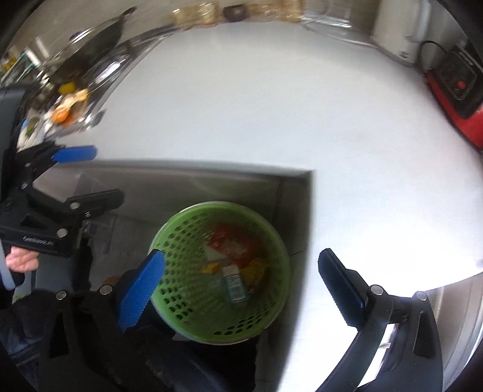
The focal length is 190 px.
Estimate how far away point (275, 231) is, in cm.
31.1
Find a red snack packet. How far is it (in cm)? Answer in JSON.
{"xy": [228, 240], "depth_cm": 44.8}
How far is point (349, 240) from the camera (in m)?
0.145
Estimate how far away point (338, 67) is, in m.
0.236
